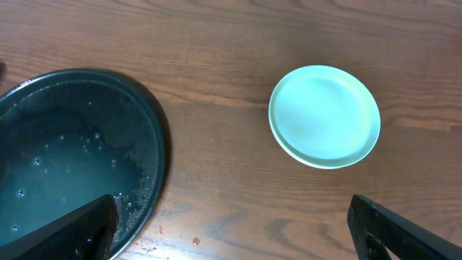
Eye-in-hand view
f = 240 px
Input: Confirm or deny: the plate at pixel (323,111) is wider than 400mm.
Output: No
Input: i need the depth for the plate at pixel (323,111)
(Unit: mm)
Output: Depth: 416mm.
